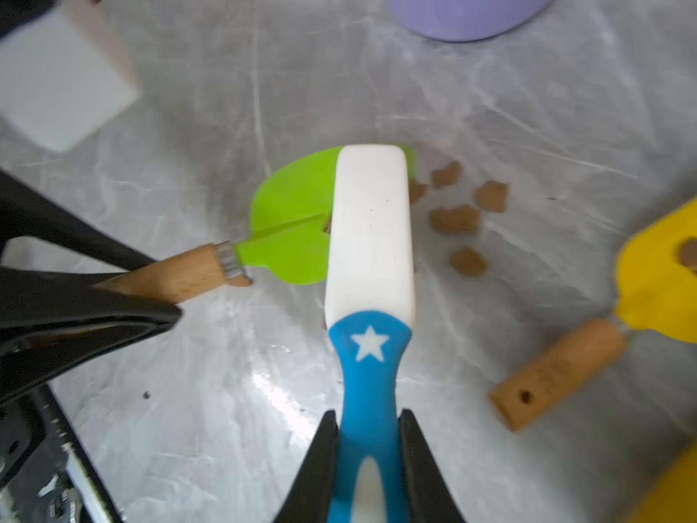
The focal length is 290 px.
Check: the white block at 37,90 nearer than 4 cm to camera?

nope

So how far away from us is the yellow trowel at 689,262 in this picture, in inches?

6.5 in

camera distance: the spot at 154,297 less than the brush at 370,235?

nope

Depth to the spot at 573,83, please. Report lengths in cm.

21.3 cm

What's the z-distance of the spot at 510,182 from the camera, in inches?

8.2 in

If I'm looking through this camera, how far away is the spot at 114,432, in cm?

24.8 cm

